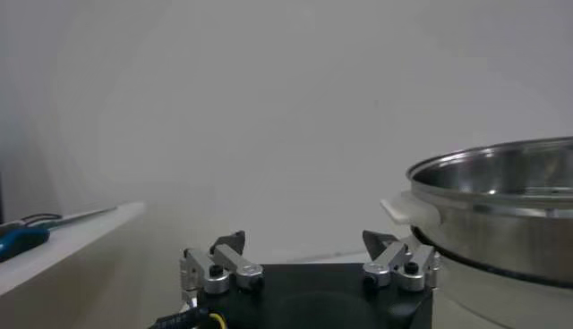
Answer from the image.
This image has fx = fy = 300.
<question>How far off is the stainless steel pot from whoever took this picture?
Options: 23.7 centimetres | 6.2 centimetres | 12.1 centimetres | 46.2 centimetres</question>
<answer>23.7 centimetres</answer>
